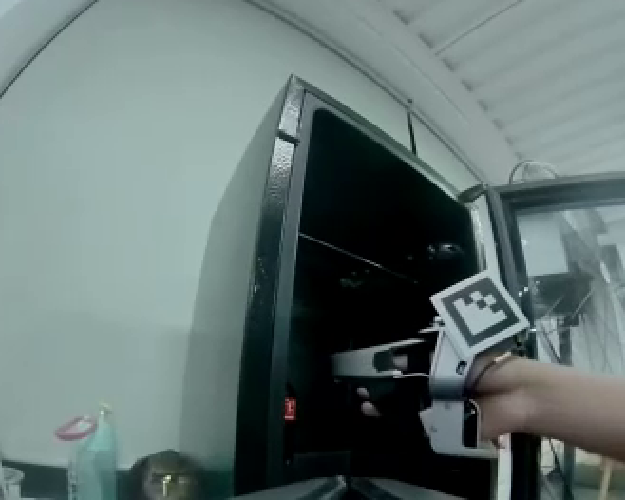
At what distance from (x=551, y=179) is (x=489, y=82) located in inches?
90.03

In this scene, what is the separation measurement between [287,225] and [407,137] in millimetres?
1857

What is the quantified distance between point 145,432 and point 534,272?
85.2 cm

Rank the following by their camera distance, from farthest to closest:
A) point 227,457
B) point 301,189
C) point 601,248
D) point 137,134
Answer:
point 137,134 > point 601,248 > point 301,189 > point 227,457

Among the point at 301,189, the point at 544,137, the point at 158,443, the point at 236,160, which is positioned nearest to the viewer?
the point at 301,189

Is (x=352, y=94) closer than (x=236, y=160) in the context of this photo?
No

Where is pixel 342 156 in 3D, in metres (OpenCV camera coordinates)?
(0.039, -0.125, 0.387)

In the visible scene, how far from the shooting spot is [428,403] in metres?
0.23

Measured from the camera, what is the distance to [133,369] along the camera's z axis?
575 mm

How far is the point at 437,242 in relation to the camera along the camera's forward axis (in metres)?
0.47

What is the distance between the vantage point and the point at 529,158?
254.4cm

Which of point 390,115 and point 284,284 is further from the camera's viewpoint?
point 390,115

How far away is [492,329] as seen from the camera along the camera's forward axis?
0.657 feet

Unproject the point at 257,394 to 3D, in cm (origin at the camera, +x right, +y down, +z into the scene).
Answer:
(-3.9, 9.4, 17.2)

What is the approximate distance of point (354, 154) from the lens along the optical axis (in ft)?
1.27

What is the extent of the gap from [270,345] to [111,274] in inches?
25.63

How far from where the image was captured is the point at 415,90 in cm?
194.1

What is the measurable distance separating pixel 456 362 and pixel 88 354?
727 mm

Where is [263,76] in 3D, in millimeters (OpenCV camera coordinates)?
(-226, -787, 1271)

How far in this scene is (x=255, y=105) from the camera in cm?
116.7

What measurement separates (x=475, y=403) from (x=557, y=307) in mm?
294

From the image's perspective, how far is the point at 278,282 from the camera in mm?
215

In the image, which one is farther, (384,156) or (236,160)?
(236,160)
